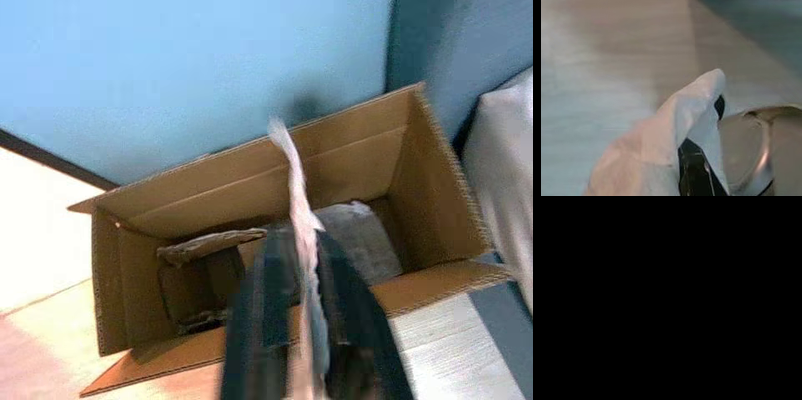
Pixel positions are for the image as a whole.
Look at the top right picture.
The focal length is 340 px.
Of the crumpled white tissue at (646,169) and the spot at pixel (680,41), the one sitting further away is the spot at pixel (680,41).
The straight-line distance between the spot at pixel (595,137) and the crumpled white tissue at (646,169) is 51.3 cm.
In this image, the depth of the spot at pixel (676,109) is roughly 9.4 cm.
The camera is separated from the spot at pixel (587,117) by 56.4 cm.
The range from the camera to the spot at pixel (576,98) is 56.1 cm.
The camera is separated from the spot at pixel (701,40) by 58.6 cm.
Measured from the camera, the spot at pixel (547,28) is 55.3 cm away.
